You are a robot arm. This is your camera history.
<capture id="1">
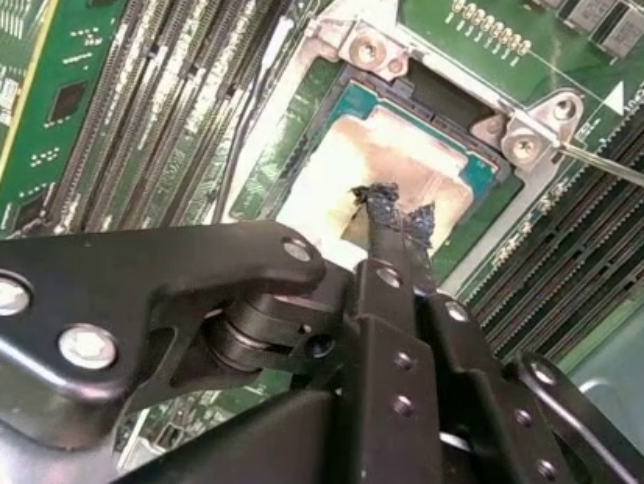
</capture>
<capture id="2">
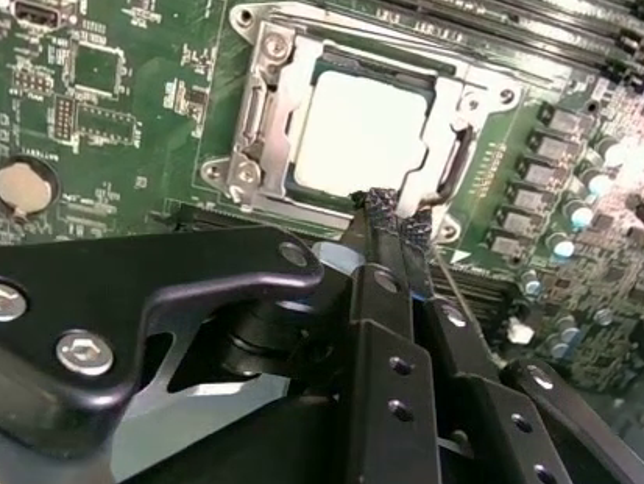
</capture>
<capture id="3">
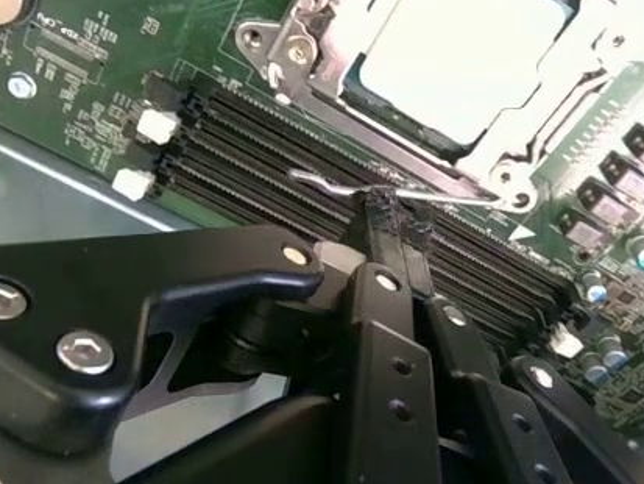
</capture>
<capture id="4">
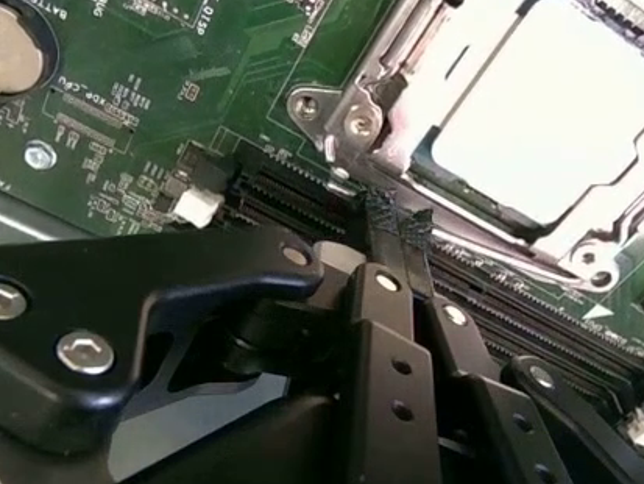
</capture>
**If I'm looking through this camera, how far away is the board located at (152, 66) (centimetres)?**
14.6 cm

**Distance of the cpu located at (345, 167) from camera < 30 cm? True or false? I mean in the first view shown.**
true

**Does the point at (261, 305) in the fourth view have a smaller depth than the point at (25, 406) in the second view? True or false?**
false

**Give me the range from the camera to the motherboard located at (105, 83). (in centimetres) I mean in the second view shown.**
21.8 cm

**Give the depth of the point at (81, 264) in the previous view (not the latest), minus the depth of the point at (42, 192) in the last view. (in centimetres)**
-8.0 cm

